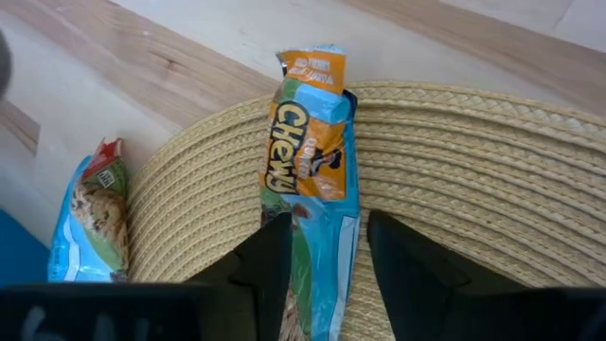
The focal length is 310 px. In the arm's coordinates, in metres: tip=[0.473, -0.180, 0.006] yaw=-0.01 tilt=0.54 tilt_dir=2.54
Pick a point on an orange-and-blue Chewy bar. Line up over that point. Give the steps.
Orange-and-blue Chewy bar: at (308, 161)
Where the gripper would land: (333, 227)
Error right in the image ≈ -0.002 m
Error up in the image ≈ 0.024 m
Image right, in the arm's axes = (cos(yaw), sin(yaw)) = (cos(-0.01), sin(-0.01)) = (1.000, -0.010)
Image up, in the arm's axes = (-sin(yaw), cos(yaw)) = (0.010, 1.000)
Move = error right × image right + error up × image up = -0.002 × (1.000, -0.010) + 0.024 × (0.010, 1.000) = (-0.002, 0.024) m
Goal = tip + move = (0.473, -0.180) + (-0.002, 0.024) = (0.471, -0.156) m
Distance to move = √((-0.002)² + 0.024²) = 0.024 m
Lined up to begin with (within 0.02 m)? 0.024 ≥ 0.02, so no
